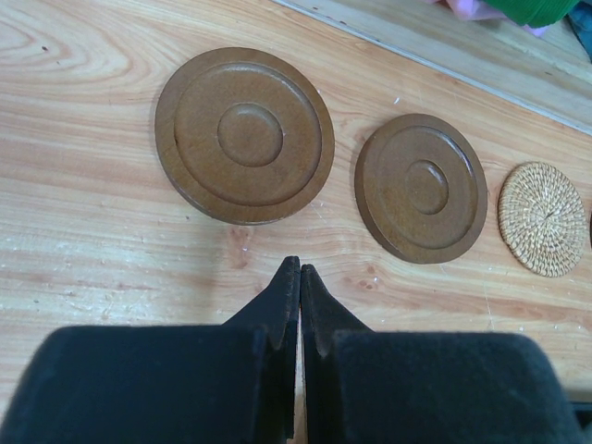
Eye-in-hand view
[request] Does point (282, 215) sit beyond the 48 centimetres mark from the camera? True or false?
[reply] False
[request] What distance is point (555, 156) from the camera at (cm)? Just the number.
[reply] 32.5
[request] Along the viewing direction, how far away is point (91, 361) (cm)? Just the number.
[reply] 3.2
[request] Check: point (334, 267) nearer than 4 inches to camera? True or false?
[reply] False
